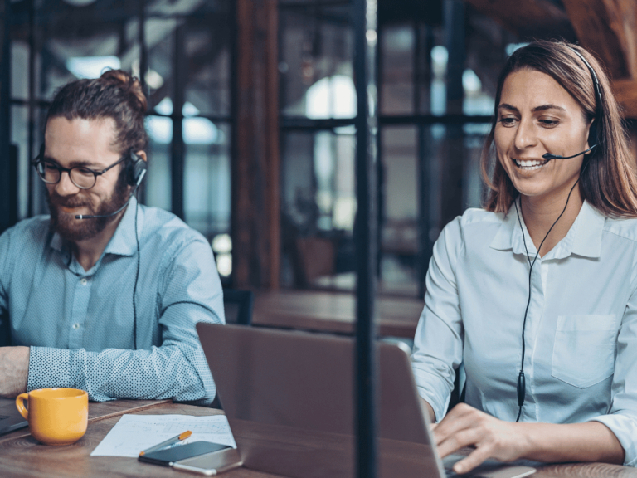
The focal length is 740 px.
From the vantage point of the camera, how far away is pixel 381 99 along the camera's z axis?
20.5 ft

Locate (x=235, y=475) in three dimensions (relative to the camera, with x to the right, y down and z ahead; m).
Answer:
(-0.12, 0.35, 1.08)

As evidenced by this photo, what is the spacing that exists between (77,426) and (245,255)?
529cm

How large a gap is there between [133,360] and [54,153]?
23.3 inches

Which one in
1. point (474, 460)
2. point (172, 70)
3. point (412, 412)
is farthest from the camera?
point (172, 70)

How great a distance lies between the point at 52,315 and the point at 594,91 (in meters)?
1.43

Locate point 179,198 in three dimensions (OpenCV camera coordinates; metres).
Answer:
(-1.19, -0.34, 6.28)

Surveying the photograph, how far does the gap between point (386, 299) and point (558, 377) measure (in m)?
4.55

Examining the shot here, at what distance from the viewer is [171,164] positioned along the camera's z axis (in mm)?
6228

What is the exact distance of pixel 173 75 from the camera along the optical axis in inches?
249

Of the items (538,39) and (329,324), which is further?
(329,324)

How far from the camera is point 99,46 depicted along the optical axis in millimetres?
6171

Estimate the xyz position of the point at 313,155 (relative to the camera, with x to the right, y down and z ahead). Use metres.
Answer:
(-0.04, -0.74, 6.56)

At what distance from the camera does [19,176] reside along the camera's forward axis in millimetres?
5201

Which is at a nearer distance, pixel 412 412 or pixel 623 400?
pixel 412 412

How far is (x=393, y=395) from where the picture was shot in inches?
35.1

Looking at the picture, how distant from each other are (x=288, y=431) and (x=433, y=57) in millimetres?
5448

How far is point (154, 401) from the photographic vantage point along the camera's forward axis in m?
1.55

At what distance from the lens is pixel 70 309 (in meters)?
1.90

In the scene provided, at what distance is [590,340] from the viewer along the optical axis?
1546 millimetres

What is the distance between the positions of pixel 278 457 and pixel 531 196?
36.1 inches

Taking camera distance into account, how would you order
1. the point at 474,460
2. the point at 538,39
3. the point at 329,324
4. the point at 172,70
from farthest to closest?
the point at 172,70 → the point at 329,324 → the point at 538,39 → the point at 474,460

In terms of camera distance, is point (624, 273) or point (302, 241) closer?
point (624, 273)
